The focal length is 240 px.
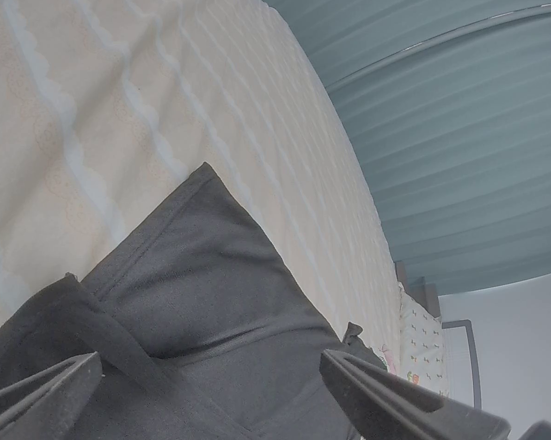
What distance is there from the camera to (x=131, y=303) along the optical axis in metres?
0.124

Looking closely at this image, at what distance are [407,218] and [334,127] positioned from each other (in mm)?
1067

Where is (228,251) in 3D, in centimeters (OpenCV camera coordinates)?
(-4.2, 2.9, 21.5)

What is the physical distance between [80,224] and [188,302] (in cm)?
9.5

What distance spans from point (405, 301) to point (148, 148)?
1.566 metres

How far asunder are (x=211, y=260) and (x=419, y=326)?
1502 mm

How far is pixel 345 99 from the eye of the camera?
143.0cm

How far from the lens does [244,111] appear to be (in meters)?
0.325

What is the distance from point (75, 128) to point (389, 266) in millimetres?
1338

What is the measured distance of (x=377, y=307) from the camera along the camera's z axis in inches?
30.47

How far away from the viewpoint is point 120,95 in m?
0.159

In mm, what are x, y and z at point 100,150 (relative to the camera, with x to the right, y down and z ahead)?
(-118, -52, 135)

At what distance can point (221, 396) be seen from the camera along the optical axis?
0.548 feet

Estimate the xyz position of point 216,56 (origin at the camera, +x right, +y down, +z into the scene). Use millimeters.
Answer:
(-74, -247, 315)

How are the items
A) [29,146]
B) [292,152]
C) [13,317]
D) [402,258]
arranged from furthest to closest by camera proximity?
[402,258], [292,152], [29,146], [13,317]

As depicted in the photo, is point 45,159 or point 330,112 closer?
point 45,159

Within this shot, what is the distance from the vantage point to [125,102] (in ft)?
0.528

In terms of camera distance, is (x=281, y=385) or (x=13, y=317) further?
(x=281, y=385)

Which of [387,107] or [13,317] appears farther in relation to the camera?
[387,107]

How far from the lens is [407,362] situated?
1.012 meters

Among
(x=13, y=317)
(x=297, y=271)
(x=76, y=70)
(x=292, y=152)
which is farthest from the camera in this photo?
(x=292, y=152)

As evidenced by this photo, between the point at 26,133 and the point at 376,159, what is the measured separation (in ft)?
5.552

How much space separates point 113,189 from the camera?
13.7 centimetres
